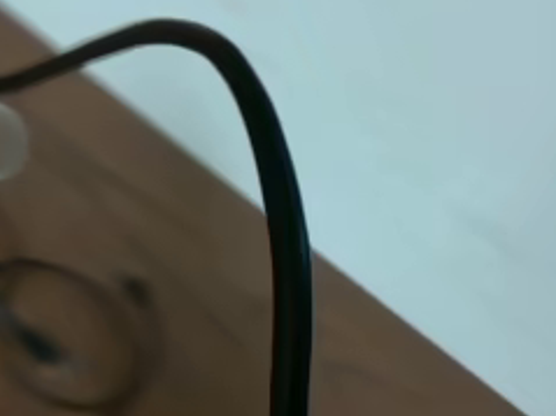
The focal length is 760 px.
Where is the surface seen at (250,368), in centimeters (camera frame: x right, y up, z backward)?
(-2.3, -13.3, -62.8)

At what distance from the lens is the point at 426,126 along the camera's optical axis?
0.61 meters

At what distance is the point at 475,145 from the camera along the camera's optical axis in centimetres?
59.7

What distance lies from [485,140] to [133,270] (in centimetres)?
30.4

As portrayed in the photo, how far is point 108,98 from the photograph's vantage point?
735mm

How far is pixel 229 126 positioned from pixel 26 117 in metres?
0.18

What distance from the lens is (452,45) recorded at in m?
0.56

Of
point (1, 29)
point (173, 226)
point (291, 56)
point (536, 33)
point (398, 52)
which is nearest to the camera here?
point (536, 33)

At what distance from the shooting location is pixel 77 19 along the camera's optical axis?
0.71 metres

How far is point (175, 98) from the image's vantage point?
71.4cm

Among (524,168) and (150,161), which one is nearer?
(524,168)

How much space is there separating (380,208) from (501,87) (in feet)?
0.52

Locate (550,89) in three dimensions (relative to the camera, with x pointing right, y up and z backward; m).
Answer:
(0.199, 0.087, -0.548)

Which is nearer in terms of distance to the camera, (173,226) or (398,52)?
(398,52)

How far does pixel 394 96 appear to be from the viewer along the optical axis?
0.61 meters

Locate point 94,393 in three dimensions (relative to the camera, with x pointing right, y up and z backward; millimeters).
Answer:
(-134, -136, -555)

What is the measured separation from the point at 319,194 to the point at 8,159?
27.3 centimetres

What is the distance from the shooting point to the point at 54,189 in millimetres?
645

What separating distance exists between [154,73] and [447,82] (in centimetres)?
28.0

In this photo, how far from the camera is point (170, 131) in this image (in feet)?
2.42

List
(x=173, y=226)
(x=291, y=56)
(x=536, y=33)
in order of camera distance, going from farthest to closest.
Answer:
(x=173, y=226) > (x=291, y=56) > (x=536, y=33)

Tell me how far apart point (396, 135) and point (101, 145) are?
27.1 centimetres
